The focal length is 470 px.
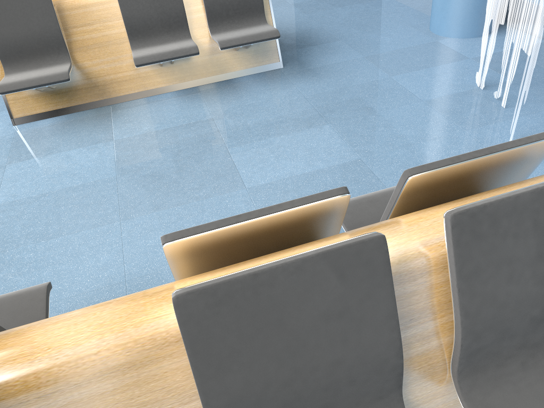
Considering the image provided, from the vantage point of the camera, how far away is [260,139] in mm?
3213

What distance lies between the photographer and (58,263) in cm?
243

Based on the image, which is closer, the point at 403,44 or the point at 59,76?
the point at 59,76

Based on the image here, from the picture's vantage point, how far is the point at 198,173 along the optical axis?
9.71ft

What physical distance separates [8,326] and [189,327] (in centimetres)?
96

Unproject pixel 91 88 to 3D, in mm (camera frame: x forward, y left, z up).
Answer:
(3828, 1470, 939)

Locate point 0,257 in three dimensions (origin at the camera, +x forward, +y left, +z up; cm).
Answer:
(250, 144, -29)

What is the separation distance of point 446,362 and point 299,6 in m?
5.13

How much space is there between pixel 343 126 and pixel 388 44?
156 cm

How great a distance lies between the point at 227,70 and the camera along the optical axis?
406 centimetres

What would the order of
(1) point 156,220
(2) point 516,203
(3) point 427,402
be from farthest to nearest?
1. (1) point 156,220
2. (3) point 427,402
3. (2) point 516,203

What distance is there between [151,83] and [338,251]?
3308 millimetres

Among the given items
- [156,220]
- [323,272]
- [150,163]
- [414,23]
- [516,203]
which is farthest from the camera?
[414,23]

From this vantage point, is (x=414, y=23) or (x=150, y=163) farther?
(x=414, y=23)

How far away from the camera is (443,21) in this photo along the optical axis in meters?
4.31

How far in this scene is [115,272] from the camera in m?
2.33

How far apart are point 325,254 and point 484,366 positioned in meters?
0.61

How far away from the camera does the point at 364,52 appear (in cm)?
426

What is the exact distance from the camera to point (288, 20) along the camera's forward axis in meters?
5.19

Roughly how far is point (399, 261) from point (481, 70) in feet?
9.23

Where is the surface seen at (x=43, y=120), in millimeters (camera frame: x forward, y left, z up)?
(3790, 1840, 673)

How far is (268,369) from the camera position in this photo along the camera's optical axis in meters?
1.06

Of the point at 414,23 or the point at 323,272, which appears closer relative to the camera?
the point at 323,272
